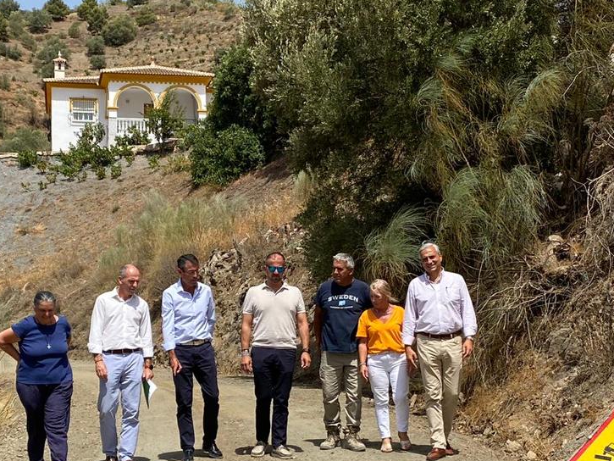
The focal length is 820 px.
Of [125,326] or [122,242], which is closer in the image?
[125,326]

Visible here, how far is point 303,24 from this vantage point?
16574mm

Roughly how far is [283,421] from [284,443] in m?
0.24

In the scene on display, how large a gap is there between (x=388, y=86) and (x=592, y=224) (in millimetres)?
4154

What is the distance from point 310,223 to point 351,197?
1235mm

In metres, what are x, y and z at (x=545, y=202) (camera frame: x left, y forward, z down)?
(-3.31, 11.36, -0.38)

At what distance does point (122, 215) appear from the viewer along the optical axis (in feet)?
120

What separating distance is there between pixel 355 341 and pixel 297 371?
812 cm

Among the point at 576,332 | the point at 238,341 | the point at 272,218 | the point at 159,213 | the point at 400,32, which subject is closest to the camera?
the point at 576,332

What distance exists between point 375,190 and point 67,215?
89.0 feet

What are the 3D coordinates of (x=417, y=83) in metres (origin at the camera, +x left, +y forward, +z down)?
(-1.75, 12.89, -2.31)

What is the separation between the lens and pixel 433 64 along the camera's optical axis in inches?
497

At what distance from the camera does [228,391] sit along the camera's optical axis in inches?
578

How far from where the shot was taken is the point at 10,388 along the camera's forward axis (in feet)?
52.5

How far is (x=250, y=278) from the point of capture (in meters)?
21.0

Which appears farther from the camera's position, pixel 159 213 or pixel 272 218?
pixel 159 213

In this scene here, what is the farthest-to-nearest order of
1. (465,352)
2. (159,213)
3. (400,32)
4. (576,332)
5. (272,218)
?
(159,213), (272,218), (400,32), (576,332), (465,352)

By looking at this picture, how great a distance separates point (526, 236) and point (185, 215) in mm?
17064

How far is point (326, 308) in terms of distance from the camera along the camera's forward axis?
28.4 feet

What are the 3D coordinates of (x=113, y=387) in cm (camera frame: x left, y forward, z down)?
(189, 800, 154)

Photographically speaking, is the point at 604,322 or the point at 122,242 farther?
the point at 122,242

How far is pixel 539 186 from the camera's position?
11233mm

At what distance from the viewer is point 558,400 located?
357 inches
